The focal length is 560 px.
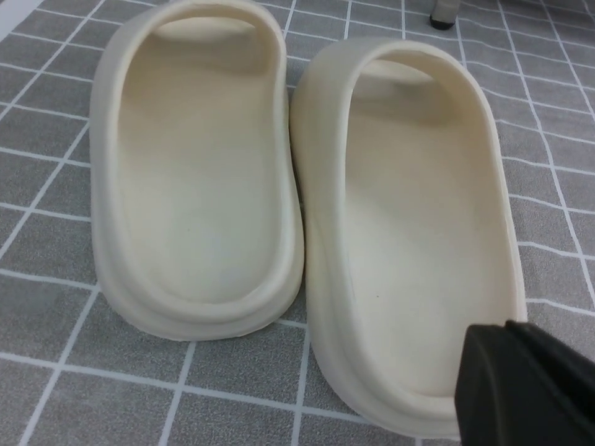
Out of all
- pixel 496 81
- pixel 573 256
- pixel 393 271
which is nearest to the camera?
pixel 393 271

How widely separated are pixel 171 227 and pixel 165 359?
0.199ft

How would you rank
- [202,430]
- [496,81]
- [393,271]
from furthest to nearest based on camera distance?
[496,81] > [393,271] > [202,430]

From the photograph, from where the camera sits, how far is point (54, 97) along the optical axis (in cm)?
34.1

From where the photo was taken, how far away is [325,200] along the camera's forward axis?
25.6 centimetres

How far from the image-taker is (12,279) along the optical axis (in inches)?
9.78

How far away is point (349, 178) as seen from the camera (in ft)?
0.984

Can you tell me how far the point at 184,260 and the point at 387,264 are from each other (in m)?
0.093

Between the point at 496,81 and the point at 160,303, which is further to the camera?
the point at 496,81

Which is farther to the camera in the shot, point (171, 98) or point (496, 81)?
point (496, 81)

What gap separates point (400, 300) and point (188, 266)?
0.308ft

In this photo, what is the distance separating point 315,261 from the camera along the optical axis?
9.88 inches

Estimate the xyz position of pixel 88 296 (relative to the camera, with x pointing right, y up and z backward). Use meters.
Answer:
(-0.093, -0.033, -0.248)

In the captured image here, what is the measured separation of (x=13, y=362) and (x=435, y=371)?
0.167m

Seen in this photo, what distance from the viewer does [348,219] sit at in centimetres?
27.6

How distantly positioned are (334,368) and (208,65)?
0.654ft

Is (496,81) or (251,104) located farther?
(496,81)

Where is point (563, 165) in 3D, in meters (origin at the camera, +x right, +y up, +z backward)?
(0.171, 0.037, -0.368)

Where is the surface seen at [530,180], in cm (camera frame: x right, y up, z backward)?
(14.3, 2.6, -35.0)

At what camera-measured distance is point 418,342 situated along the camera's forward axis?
23.2cm

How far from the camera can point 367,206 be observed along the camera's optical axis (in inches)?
11.27

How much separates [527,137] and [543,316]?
0.519ft

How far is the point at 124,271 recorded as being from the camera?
222mm
